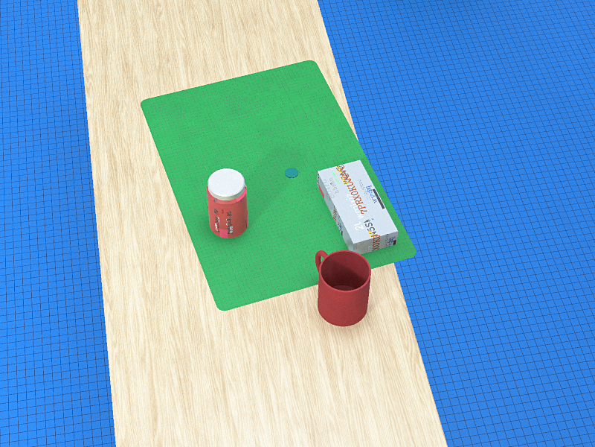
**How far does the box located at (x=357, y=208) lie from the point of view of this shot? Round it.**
2.1 metres

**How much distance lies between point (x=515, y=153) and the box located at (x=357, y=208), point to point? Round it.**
1.1 metres

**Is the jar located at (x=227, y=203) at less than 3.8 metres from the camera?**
yes

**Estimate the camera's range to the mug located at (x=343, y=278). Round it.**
2.0 metres

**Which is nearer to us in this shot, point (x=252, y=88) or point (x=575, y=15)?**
point (x=252, y=88)

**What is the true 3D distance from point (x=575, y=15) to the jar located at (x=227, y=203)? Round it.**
1.9 metres

